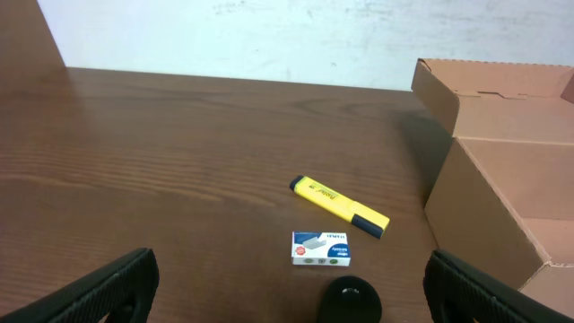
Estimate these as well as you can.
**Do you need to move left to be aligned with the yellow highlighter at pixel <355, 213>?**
no

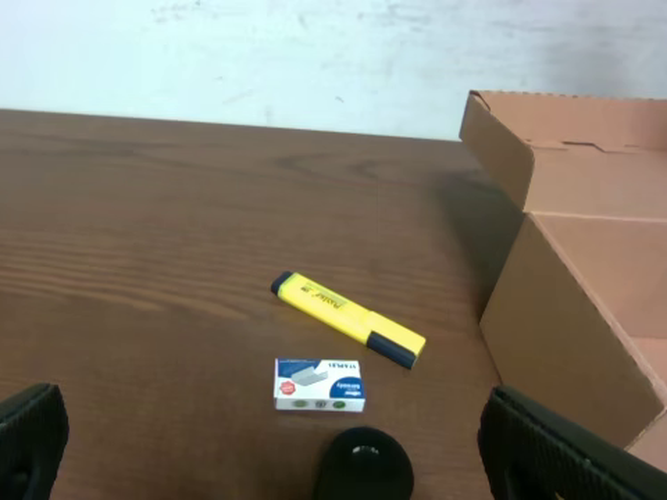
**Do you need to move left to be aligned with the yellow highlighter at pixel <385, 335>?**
no

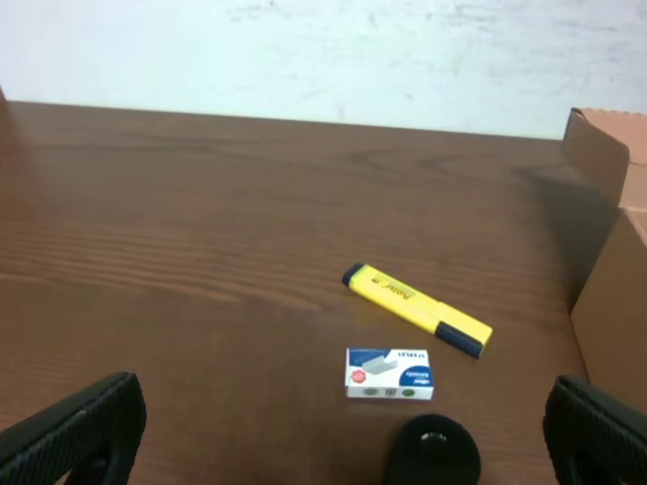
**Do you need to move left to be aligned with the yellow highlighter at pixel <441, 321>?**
no

